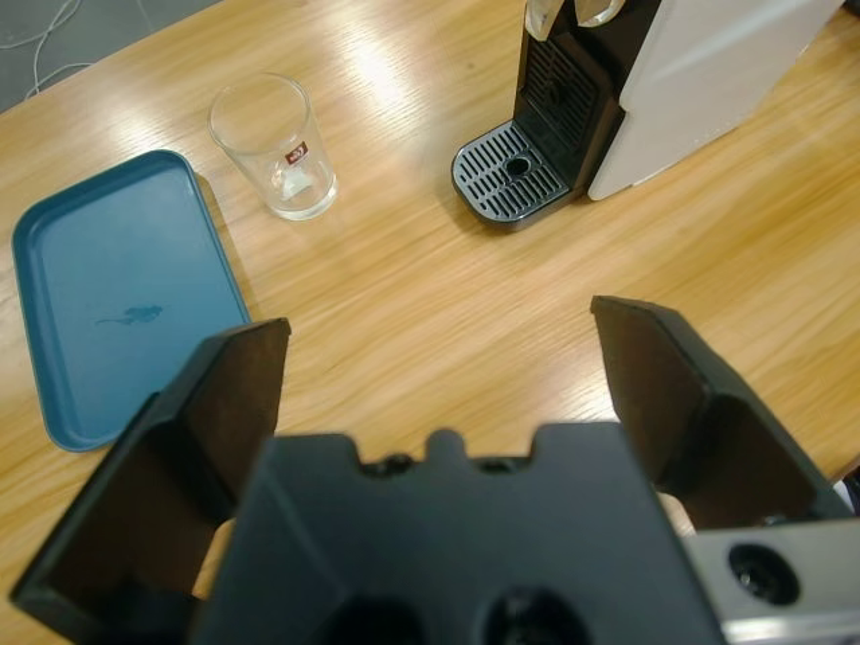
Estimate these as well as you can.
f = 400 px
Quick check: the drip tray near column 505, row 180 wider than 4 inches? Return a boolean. False
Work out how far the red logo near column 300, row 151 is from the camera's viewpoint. Around 11.1 inches.
